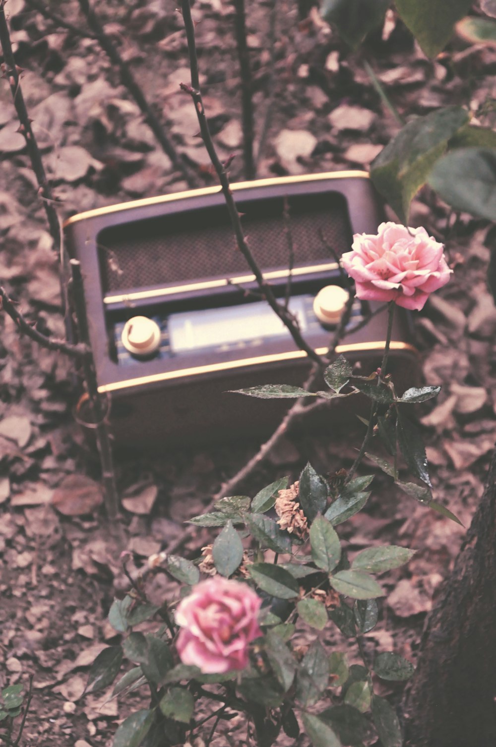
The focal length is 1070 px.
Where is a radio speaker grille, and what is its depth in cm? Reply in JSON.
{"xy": [218, 244], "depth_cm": 100.5}
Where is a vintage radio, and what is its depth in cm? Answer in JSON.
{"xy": [214, 302], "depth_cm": 99.4}
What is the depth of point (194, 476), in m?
1.10
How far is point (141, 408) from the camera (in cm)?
98.0
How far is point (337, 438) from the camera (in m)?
1.10
